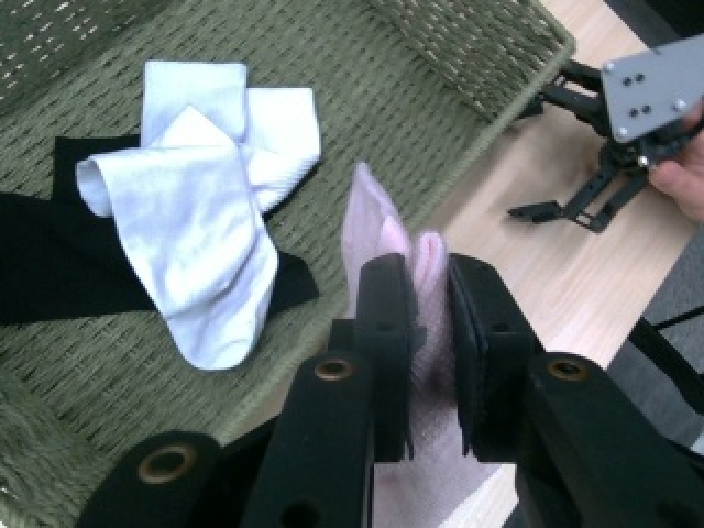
pixel x=546, y=443 depth: 2.5 inches
farther one between pixel x=324, y=29 and pixel x=573, y=372: Pixel x=324, y=29
direct distance pixel x=546, y=443–pixel x=573, y=372: 0.5 inches
